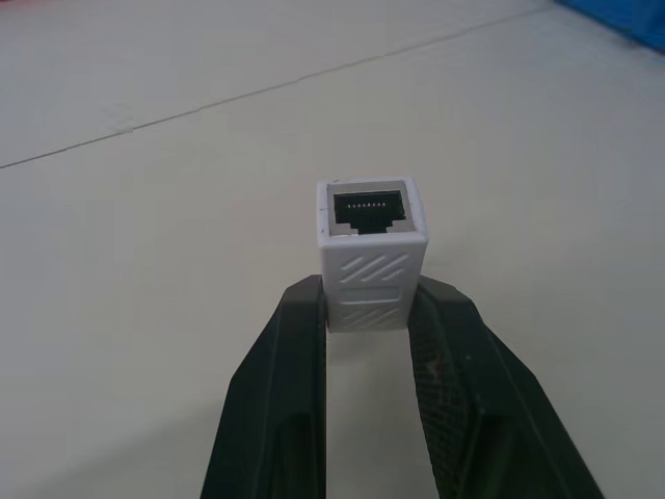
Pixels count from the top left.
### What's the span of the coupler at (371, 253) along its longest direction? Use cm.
Roughly 3.5 cm at its longest.

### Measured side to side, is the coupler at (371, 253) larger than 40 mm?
no

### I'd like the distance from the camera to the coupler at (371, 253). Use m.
Looks like 0.080 m.

